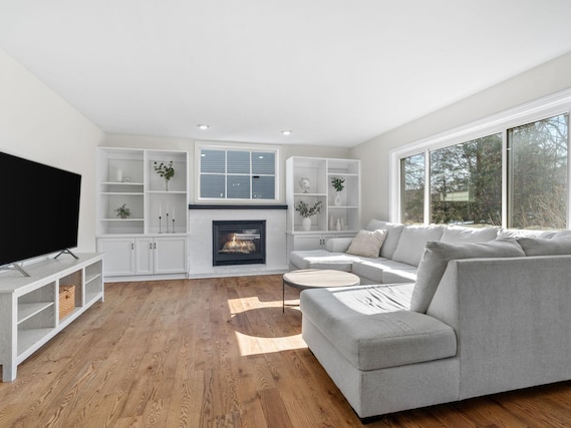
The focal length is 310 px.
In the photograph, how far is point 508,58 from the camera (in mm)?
2567

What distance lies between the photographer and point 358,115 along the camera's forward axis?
401 cm

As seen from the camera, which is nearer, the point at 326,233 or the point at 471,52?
the point at 471,52

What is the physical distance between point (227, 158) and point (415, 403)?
4.65m

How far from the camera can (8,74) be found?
7.98 feet

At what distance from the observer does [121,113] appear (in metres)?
3.83

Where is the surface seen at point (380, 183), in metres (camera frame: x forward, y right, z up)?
(5.06, 1.56, 0.49)

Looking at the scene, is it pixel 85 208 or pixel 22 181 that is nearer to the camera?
pixel 22 181

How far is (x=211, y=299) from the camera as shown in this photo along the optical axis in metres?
3.69

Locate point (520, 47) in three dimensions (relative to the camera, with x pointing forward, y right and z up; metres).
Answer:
(2.40, 1.80, 1.28)

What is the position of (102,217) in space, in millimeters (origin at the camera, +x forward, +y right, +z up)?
(4564, -2764, -46)

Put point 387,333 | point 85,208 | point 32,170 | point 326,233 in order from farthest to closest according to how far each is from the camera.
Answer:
point 326,233 > point 85,208 > point 32,170 > point 387,333

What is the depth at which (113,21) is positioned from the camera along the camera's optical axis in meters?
1.99

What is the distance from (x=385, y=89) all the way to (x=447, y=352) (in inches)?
101

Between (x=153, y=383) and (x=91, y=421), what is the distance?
1.25ft

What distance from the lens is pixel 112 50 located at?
235 centimetres

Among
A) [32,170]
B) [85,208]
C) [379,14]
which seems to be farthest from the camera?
[85,208]

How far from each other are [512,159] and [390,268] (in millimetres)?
1618

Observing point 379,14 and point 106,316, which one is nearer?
point 379,14

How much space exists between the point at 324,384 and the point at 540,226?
8.14 feet

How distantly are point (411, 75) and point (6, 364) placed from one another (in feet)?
12.4

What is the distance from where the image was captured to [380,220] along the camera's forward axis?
5069mm

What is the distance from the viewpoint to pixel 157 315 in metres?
3.10
